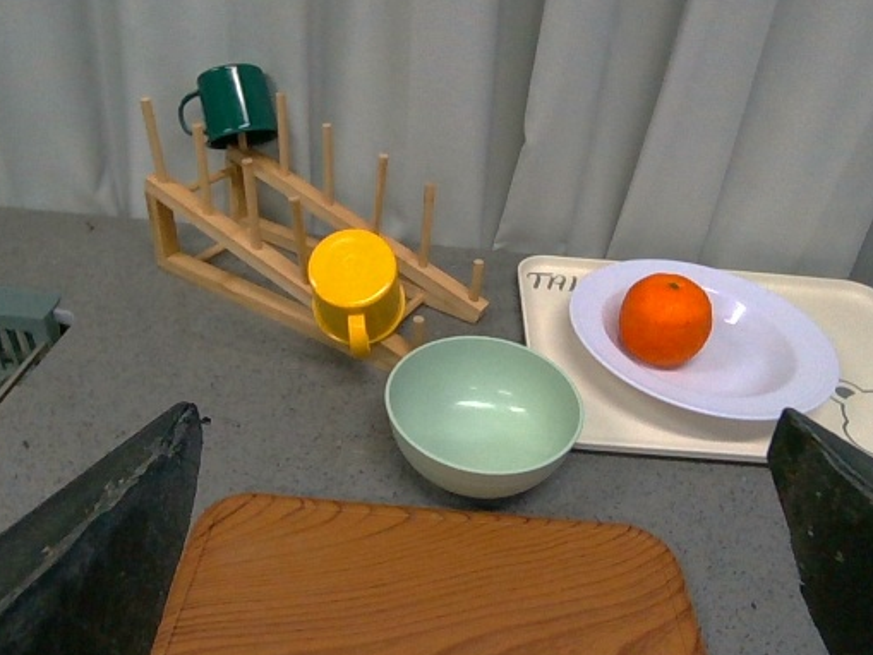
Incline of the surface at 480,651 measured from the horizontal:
0°
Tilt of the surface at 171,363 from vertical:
90°
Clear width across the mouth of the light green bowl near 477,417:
13.1 cm
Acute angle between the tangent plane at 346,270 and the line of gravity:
56°
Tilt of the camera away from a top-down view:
55°
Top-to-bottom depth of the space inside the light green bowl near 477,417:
5.0 cm
